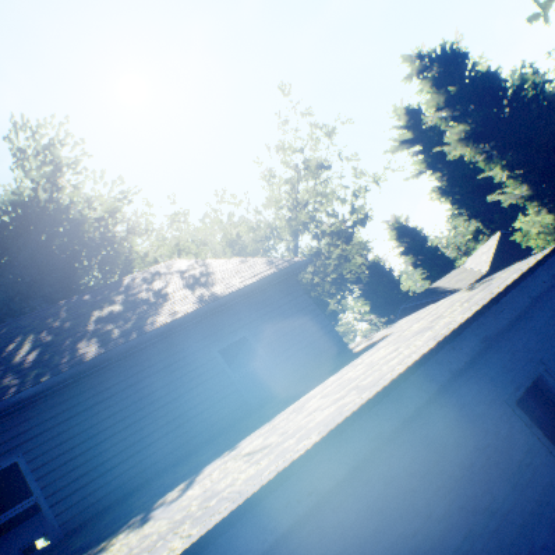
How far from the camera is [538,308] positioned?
6.06 m

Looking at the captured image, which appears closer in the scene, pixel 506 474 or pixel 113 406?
pixel 506 474

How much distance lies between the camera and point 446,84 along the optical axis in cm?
2469

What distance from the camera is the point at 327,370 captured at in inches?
326

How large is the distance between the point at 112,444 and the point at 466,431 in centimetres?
604

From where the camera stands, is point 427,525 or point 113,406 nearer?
point 427,525

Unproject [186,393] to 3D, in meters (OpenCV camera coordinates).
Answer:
(-1.85, 2.36, 8.79)

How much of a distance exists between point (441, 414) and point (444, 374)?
45 cm

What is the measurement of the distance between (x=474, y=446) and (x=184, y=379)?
598 centimetres

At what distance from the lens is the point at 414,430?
4231mm

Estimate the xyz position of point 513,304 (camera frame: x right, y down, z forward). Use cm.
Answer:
(300, 37, 582)

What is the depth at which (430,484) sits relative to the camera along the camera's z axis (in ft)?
13.0

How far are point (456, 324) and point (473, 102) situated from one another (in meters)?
22.3

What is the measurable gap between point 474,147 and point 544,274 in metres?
20.8

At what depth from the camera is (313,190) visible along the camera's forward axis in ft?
73.1

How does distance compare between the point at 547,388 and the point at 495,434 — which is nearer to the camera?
the point at 495,434

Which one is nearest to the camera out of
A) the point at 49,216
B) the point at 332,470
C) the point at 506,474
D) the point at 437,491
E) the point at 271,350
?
the point at 332,470

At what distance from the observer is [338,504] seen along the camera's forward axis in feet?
11.6

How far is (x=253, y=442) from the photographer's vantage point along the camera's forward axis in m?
5.26

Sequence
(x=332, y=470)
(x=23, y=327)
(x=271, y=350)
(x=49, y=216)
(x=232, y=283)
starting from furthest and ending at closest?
(x=49, y=216), (x=23, y=327), (x=232, y=283), (x=271, y=350), (x=332, y=470)

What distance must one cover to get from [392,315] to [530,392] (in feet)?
158

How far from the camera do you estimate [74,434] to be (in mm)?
7612

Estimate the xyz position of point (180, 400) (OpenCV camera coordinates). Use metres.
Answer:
(-1.94, 2.47, 8.66)
